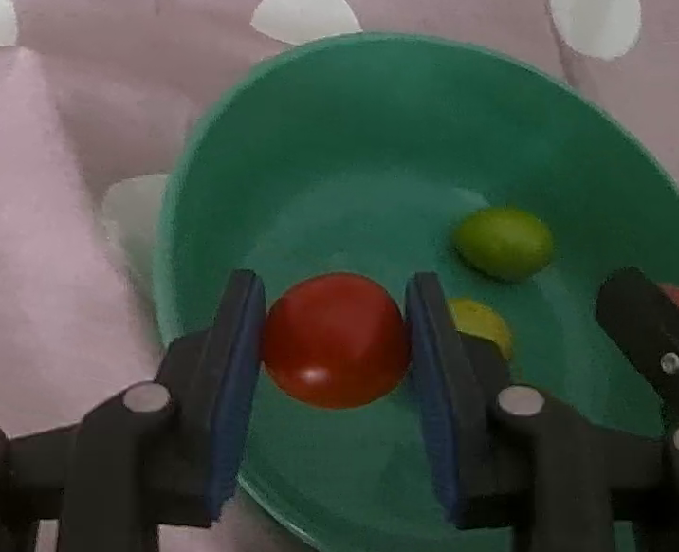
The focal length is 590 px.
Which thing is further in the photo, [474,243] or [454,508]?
[474,243]

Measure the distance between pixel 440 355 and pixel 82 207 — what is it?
154 mm

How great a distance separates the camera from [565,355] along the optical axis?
0.806 ft

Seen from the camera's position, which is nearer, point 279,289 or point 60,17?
point 279,289

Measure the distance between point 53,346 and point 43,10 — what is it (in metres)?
0.19

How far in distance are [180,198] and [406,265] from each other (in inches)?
4.88

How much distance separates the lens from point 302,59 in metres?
0.19

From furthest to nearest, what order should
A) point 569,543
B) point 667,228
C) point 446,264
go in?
point 446,264 > point 667,228 > point 569,543

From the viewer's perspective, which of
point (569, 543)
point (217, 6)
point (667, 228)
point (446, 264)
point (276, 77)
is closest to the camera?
point (569, 543)

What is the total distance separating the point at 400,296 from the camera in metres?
0.24

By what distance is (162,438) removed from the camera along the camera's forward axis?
0.08 m

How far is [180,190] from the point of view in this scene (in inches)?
6.09

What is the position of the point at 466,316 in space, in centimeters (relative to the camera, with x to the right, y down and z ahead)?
(4.6, 1.6, 21.0)

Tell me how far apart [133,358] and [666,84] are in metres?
0.35

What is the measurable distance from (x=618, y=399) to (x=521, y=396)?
0.556 feet

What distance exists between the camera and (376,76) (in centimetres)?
22.0

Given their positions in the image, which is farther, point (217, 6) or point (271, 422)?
point (217, 6)

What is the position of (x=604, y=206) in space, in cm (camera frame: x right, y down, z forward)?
(11.8, -2.7, 24.0)

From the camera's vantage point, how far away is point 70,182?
0.20 meters

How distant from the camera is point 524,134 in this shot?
0.24 metres

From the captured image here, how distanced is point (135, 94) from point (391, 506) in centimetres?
19.7

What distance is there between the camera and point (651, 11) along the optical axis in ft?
1.05

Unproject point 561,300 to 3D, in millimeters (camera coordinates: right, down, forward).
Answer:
(102, 14, 256)
